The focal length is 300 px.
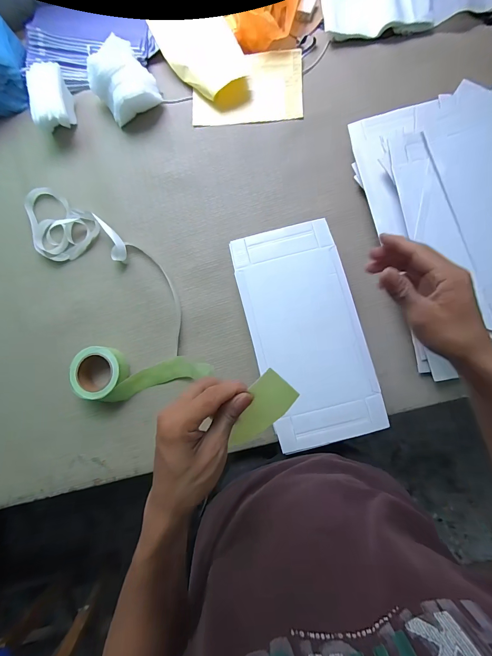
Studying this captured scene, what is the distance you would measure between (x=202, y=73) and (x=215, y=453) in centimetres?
85.6

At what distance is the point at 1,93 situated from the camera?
755 millimetres

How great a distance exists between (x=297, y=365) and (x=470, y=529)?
1.133 metres

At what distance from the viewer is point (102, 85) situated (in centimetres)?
69.9

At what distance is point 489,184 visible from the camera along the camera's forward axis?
1.810ft

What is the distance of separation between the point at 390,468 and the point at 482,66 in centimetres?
130.5

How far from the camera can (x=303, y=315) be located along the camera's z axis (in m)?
0.581

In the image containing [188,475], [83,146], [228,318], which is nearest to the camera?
[188,475]

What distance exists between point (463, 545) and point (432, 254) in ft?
4.501

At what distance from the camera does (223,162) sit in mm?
741

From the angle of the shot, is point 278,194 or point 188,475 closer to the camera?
point 188,475

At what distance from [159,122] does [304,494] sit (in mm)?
868

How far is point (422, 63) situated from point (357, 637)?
1.101 metres

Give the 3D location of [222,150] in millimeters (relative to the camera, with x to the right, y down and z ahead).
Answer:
(-59, -436, 743)

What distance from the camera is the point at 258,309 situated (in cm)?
58.5

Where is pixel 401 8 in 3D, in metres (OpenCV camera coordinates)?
(0.365, -0.750, 0.710)

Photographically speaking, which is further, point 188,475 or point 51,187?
point 51,187

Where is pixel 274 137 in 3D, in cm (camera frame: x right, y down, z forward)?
(7.0, -46.2, 73.4)

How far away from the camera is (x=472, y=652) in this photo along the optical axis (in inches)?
6.85

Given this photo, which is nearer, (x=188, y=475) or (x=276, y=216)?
(x=188, y=475)

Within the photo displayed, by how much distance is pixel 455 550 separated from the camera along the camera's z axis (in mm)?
1145

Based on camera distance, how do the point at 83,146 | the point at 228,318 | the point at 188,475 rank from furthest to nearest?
the point at 83,146, the point at 228,318, the point at 188,475

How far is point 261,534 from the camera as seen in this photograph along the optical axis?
327mm
